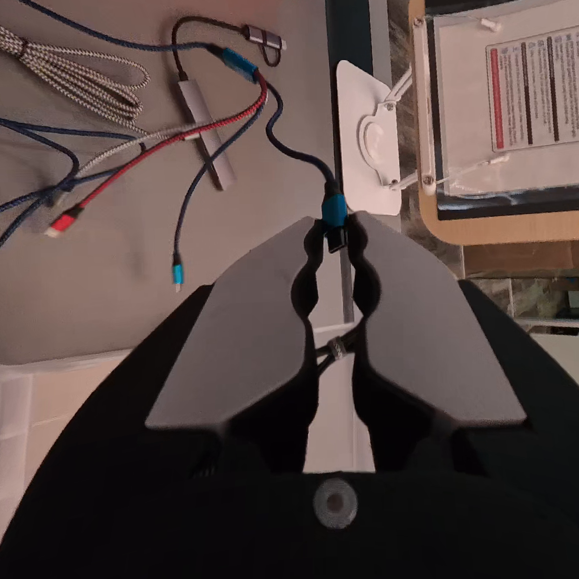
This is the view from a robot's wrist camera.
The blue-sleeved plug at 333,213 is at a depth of 0.133 meters.
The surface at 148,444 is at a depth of 0.069 meters.
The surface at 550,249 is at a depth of 2.239 meters.
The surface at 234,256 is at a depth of 0.399 meters.
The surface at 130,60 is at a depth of 0.301 meters.
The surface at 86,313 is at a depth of 0.311 meters.
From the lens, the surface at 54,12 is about 0.257 meters away.
